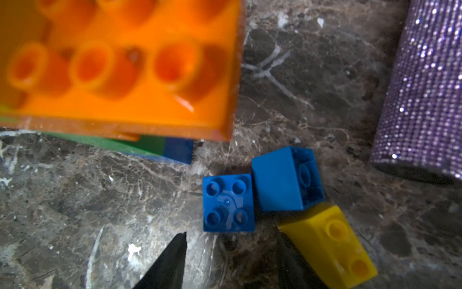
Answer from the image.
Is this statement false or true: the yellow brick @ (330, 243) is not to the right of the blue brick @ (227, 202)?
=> false
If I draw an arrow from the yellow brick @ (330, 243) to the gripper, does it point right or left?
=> left
